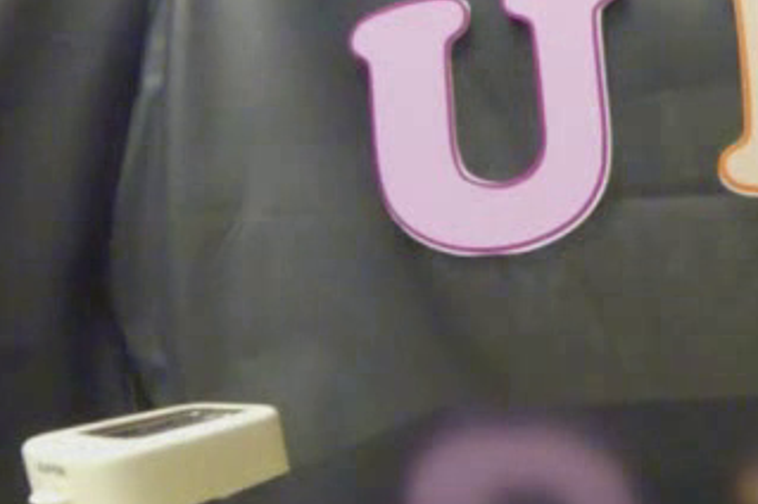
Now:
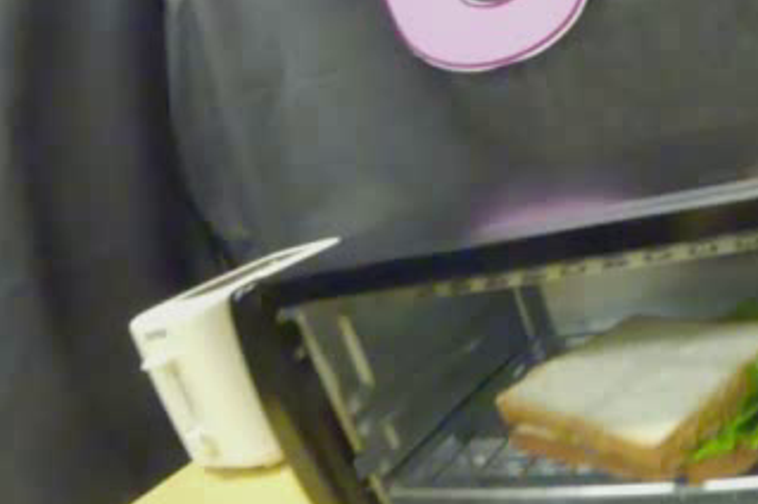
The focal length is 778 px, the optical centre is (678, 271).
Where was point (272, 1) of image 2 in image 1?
[253, 118]
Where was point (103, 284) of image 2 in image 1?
out of view
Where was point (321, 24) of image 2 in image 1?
[299, 159]
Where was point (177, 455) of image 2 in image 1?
out of view
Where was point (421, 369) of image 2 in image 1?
out of view
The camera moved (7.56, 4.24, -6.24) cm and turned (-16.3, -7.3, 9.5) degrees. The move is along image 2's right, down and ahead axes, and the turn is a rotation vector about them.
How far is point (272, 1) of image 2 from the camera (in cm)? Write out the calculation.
Match in image 1: (253, 118)
Lens distortion: too large to triangulate
Depth ≈ 81.4 cm
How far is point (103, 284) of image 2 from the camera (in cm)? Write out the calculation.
Match in image 1: out of view, so can't triangulate
Depth ≈ 74.7 cm
